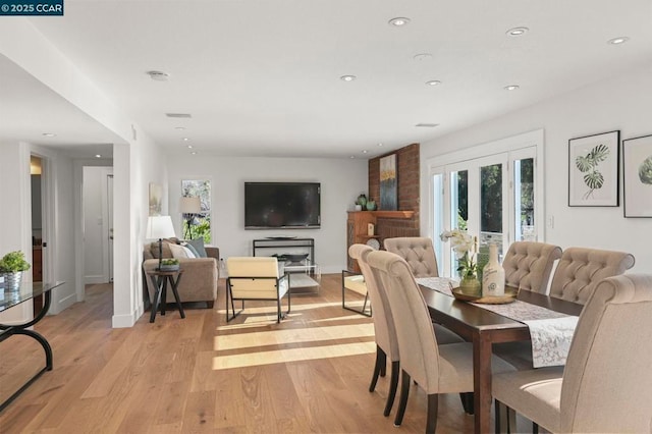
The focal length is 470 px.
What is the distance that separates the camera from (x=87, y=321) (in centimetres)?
549

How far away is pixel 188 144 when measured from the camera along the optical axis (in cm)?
745

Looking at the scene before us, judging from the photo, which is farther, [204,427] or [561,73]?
[561,73]

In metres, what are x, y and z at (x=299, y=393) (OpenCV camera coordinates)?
(-0.19, 1.24, 3.30)

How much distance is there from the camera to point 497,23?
2715 millimetres

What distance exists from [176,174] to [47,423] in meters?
6.59

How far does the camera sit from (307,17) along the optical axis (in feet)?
8.54

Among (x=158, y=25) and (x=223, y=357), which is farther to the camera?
(x=223, y=357)

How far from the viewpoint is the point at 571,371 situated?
5.92 feet

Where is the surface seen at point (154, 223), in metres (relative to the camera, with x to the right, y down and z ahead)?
(-2.04, 0.08, 5.59)

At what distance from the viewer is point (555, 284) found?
309cm

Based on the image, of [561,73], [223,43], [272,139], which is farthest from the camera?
[272,139]

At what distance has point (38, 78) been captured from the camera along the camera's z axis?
269cm

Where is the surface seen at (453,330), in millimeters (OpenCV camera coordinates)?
(680, 604, 2504)

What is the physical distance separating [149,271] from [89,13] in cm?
377

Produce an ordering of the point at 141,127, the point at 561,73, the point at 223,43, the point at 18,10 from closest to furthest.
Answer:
the point at 18,10, the point at 223,43, the point at 561,73, the point at 141,127

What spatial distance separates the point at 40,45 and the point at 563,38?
3.16 m

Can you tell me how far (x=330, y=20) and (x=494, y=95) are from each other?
2335mm

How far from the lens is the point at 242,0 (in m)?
2.38

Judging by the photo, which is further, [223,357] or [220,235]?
[220,235]

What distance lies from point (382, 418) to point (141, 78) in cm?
308

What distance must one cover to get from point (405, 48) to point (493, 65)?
2.66 feet

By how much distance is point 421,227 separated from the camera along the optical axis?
7406 millimetres
